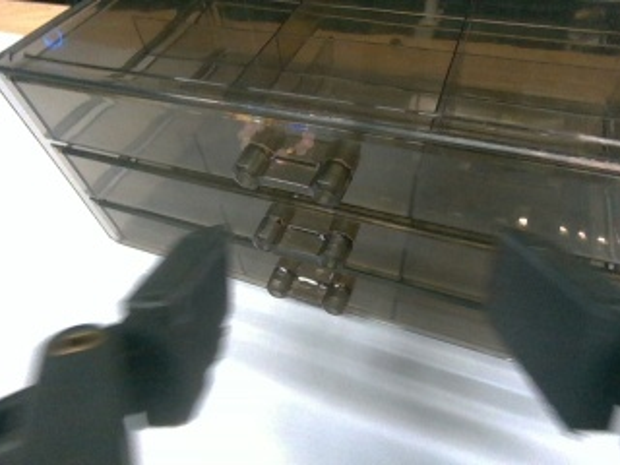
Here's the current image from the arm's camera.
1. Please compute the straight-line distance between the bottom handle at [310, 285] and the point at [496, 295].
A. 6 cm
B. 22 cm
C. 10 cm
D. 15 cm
C
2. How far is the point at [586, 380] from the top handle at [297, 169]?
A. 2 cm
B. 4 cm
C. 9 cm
C
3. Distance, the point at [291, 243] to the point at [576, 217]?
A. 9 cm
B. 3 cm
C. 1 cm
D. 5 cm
A
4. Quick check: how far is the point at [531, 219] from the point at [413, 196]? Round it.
4 cm
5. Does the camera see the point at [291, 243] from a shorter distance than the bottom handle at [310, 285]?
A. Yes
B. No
A
